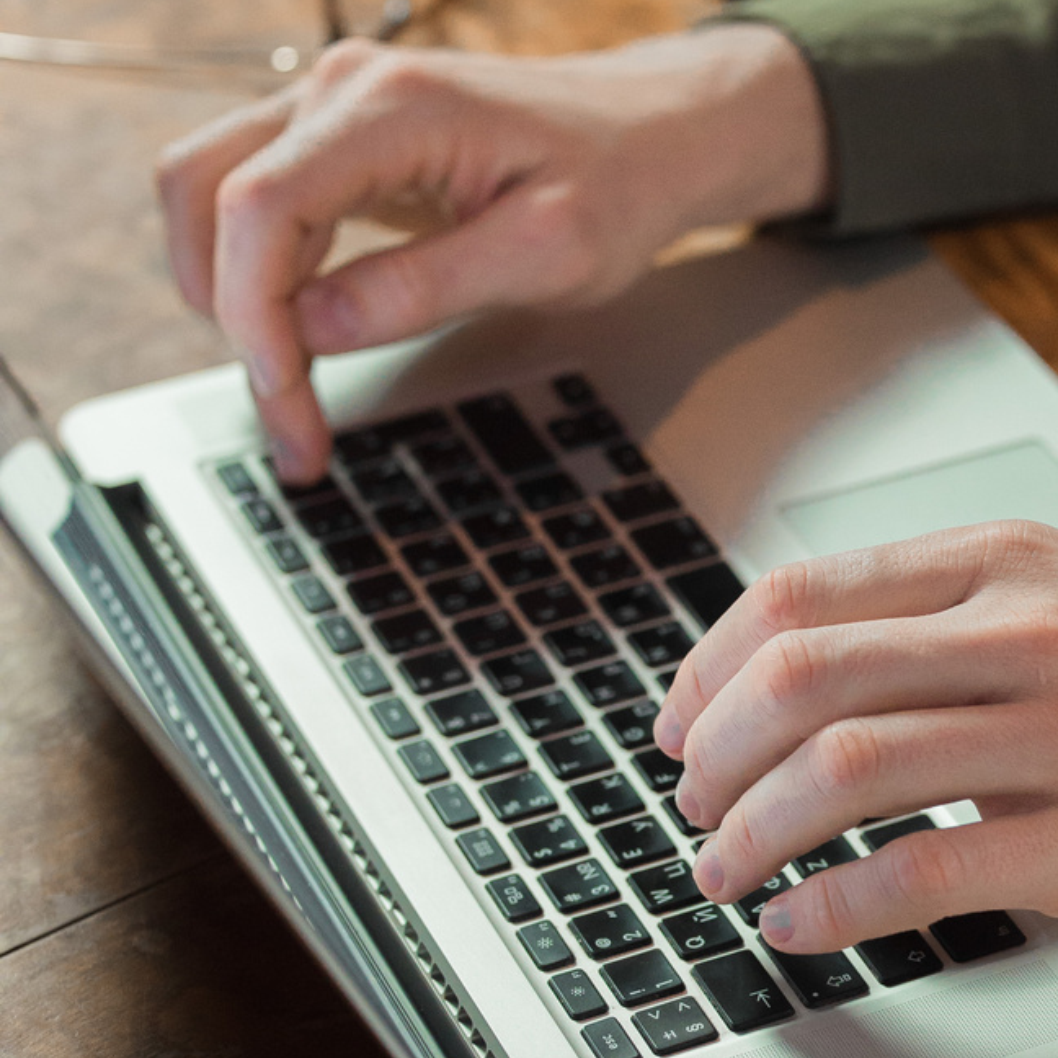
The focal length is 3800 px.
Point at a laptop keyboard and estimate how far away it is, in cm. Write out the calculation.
Location: (557, 706)
Edge pixels: (368, 425), (769, 1026)
Span in pixels = sqrt((769 - 368)**2 + (1026 - 425)**2) = 722 px
True span ~ 18.8 cm
Distance = focal length * true span / span in pixels = 3800 * 18.8 / 722 = 98.9 cm
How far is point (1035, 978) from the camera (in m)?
0.900
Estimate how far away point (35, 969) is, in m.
0.914
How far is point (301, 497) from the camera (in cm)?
105.0
